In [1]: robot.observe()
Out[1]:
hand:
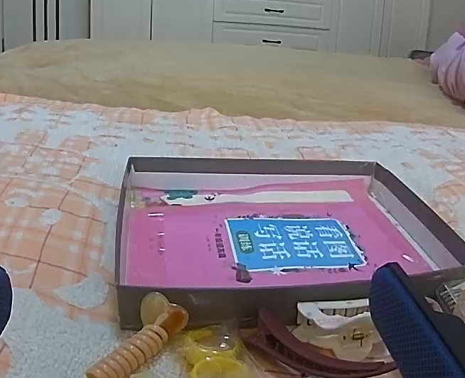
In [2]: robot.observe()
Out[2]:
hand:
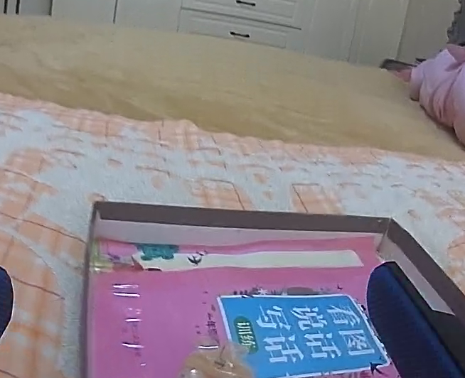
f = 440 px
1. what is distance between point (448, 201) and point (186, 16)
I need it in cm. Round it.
Around 229 cm.
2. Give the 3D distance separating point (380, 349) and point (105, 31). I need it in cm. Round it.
About 136 cm, straight-line.
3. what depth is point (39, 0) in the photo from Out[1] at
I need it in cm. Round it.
Approximately 289 cm.
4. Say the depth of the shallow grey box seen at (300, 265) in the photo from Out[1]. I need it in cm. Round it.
About 38 cm.
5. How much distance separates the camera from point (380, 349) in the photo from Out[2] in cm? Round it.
Its depth is about 32 cm.
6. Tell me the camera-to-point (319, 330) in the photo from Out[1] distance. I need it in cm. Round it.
Its depth is about 28 cm.
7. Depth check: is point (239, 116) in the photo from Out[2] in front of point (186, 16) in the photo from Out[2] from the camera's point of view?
Yep
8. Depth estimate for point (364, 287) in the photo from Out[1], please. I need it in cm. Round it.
It's 31 cm away.
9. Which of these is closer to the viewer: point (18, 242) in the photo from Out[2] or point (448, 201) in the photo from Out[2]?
Looks like point (18, 242) in the photo from Out[2].
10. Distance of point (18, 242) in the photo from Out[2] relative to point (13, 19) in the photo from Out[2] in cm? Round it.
133 cm or so.
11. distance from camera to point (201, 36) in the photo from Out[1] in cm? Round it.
The camera is 270 cm from point (201, 36) in the photo from Out[1].
